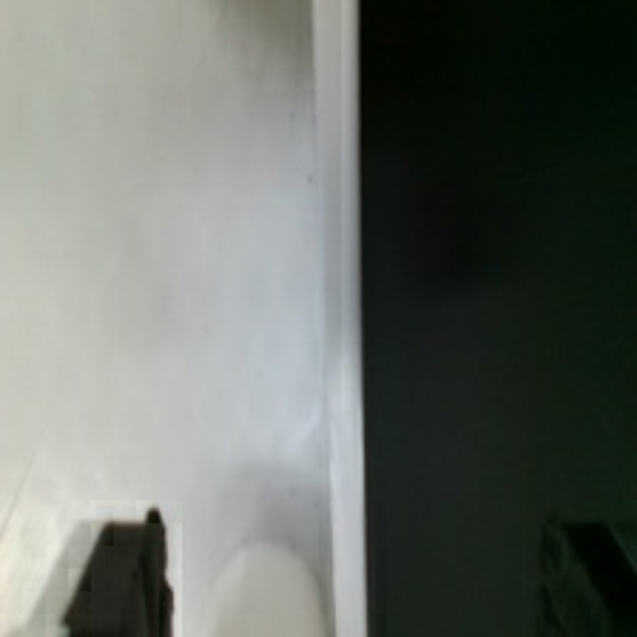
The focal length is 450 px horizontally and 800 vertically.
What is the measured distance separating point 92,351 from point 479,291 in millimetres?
95

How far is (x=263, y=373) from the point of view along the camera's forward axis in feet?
0.37

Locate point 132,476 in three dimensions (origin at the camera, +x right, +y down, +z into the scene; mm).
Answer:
(-49, 24, 116)

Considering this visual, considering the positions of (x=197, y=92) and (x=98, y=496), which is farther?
(x=98, y=496)

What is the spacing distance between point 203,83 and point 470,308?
71 mm

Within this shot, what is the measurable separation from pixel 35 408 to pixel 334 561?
8.0 centimetres

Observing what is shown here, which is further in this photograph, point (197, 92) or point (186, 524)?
point (186, 524)

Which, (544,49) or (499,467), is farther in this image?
(499,467)

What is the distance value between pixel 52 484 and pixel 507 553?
125 mm

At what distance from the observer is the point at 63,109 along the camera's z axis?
96 mm

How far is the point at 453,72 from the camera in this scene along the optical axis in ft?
0.34

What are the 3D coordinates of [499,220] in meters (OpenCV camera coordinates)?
(0.043, -0.013, 0.110)

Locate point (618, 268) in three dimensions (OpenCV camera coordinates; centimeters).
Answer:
(7.5, -0.6, 11.5)

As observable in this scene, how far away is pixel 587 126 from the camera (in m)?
0.11

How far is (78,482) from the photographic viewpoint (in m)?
0.12

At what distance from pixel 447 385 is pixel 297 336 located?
0.136 feet

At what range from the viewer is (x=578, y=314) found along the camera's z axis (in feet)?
0.38

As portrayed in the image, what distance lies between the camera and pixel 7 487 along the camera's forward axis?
0.12 meters

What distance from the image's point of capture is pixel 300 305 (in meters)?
0.11

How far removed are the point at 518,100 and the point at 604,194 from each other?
1.05 inches

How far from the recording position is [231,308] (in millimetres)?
107
